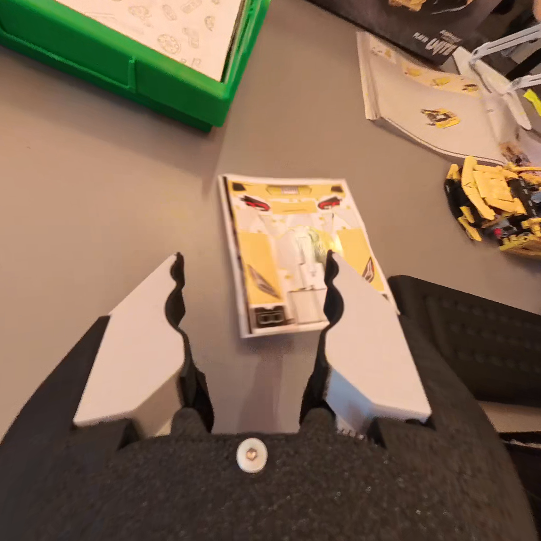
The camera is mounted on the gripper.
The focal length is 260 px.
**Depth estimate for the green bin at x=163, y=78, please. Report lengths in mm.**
169mm.

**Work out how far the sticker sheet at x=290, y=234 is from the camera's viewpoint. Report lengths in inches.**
8.9in.

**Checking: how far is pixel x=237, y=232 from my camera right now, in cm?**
20.6cm.

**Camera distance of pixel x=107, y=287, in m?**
0.154m.

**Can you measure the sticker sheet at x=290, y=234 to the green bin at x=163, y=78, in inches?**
5.5in.

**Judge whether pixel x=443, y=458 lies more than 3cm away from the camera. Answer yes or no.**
Yes.

